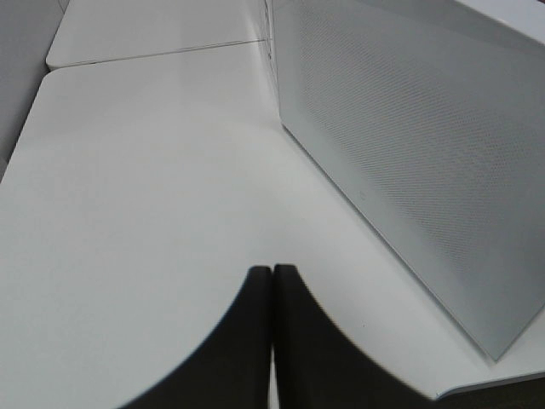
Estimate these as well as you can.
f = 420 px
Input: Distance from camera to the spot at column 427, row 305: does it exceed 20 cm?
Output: yes
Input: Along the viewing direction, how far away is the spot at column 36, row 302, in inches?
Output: around 16.2 in
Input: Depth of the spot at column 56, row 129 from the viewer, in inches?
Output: around 23.5 in
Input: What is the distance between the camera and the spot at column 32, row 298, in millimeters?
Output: around 416 mm
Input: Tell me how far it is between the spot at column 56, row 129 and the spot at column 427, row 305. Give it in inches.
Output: around 20.7 in
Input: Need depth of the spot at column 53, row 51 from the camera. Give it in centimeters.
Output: around 74.5 cm
